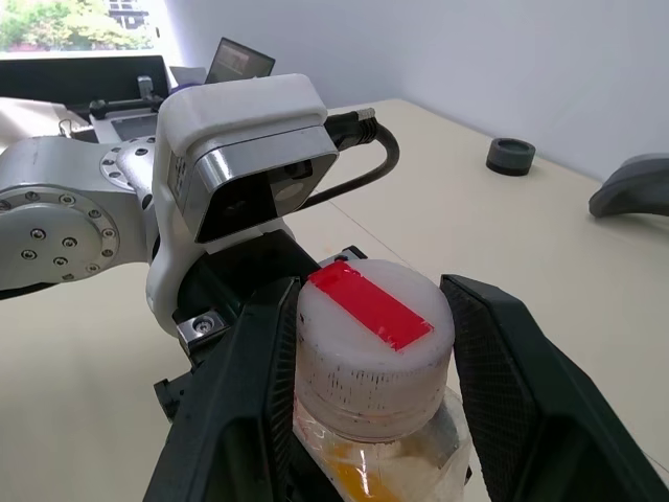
(1) Can you tell how much farther the camera is from the point at (116, 158) than from the point at (400, 429)?
Solution: 4.1 inches
(2) Next, the distance between the point at (400, 429) and the point at (181, 224).
Solution: 3.6 inches
(3) Give the depth of the point at (499, 484) relative to the camera.
Solution: 2.8 inches
(4) Between the point at (329, 157) and the point at (116, 158), how far is it?
Solution: 5.1 inches
(5) I want to know how far the point at (181, 224) is from the camera.
Solution: 5.2 inches
